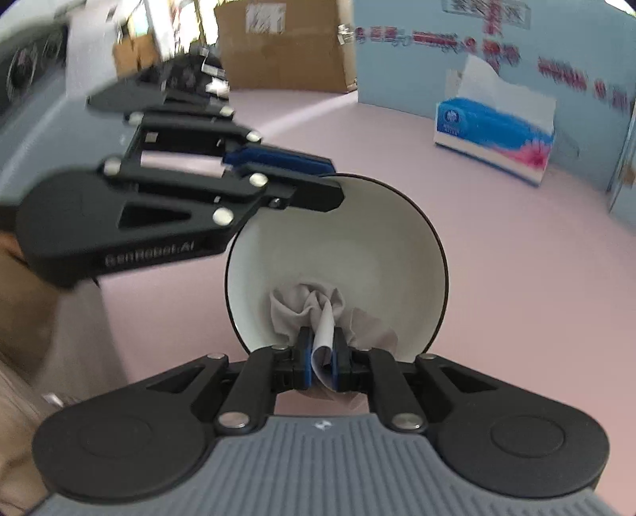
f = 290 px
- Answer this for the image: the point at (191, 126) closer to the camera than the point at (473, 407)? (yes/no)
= No.
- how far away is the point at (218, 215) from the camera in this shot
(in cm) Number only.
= 10.3
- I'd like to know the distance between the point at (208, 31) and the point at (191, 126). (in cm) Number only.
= 457.6
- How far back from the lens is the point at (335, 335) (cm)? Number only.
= 11.9
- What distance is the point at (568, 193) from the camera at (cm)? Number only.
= 26.9
